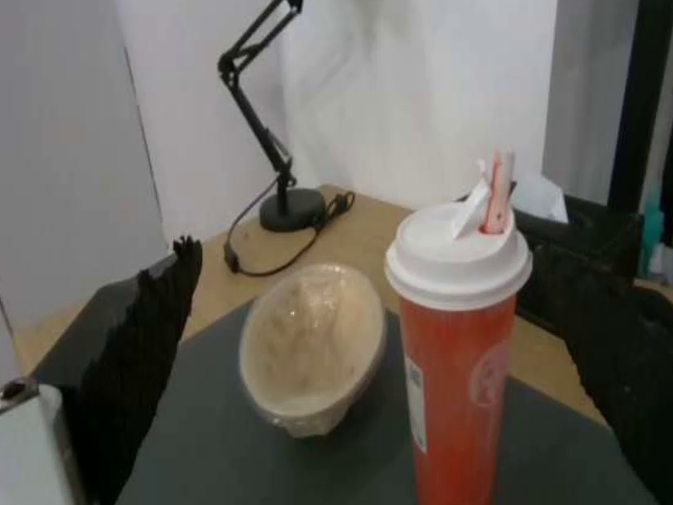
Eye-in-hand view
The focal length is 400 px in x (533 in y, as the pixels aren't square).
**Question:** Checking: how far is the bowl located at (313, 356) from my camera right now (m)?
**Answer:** Approximately 0.470 meters

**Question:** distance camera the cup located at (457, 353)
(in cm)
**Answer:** Approximately 24.2 centimeters

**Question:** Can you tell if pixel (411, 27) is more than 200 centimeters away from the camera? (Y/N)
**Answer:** N

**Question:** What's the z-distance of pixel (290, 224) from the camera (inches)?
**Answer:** Approximately 31.8 inches

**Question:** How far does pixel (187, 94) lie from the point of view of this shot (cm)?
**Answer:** Approximately 106.4 centimeters

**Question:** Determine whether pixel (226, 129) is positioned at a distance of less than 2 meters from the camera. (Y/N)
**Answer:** Y

